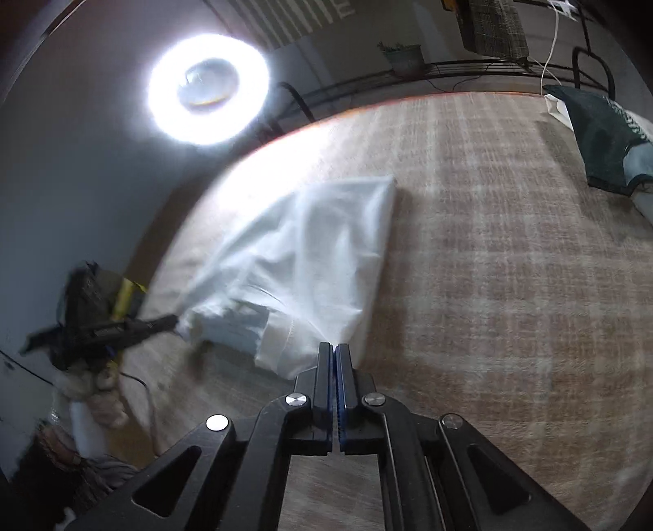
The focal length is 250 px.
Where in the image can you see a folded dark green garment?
(604,143)

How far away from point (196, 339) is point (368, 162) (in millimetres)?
291

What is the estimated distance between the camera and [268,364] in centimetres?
16.3

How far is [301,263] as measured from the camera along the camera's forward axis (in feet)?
0.681

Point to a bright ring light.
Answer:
(208,90)

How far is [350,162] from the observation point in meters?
0.310

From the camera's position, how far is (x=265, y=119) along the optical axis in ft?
2.995

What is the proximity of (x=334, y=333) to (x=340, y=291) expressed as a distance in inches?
1.31

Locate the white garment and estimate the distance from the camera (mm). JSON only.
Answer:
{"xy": [310, 262], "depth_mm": 204}

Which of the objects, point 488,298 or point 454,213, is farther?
point 454,213

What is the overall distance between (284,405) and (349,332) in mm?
87

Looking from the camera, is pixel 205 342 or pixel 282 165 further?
pixel 282 165

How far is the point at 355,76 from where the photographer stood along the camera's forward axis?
3.456ft

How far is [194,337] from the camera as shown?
0.235 meters

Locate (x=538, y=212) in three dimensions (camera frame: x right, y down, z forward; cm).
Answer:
(17.5, -5.8, 14.8)

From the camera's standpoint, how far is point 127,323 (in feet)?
0.786

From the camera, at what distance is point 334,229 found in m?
0.213

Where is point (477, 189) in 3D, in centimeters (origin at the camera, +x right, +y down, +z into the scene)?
(13.7, -8.5, 19.0)

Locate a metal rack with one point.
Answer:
[449, 65]

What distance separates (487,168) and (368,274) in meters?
0.169

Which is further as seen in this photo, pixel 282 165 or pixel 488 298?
pixel 282 165
